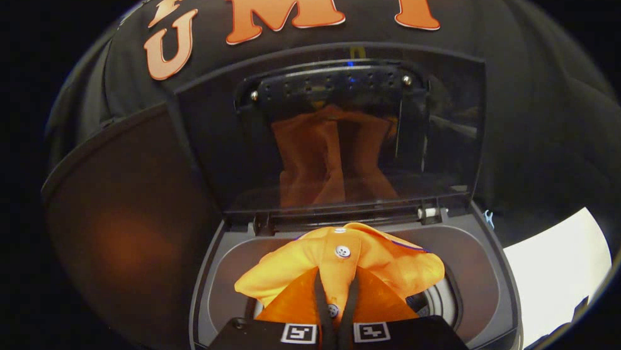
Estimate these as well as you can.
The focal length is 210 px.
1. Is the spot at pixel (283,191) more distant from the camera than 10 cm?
Yes.
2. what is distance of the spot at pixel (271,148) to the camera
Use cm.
Roughly 21.0 cm.
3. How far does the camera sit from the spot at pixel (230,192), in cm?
Roughly 24.9 cm.
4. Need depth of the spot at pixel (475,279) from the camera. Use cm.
Roughly 15.0 cm.
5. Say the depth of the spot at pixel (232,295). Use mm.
Roughly 199 mm.
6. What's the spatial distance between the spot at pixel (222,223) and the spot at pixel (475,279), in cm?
Roughly 33.4 cm.
